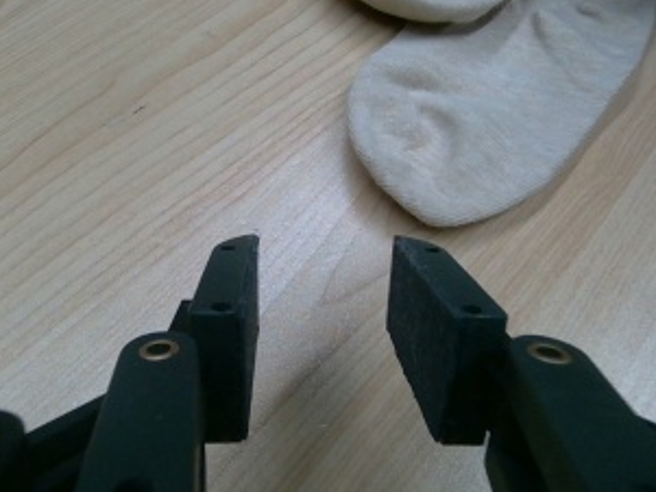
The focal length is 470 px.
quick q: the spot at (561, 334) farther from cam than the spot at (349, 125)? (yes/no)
No

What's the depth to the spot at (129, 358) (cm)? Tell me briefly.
It's about 6.5 cm away.

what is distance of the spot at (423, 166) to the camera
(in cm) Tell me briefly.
Roughly 16.5 cm from the viewpoint.

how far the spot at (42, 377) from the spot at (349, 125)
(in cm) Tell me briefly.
Close to 12.9 cm.

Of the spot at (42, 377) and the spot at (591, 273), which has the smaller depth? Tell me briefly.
It looks like the spot at (42, 377) is nearer.

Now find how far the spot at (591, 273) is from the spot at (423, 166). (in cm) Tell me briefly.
It's about 6.0 cm.

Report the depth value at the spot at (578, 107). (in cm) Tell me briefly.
It's 17.6 cm away.

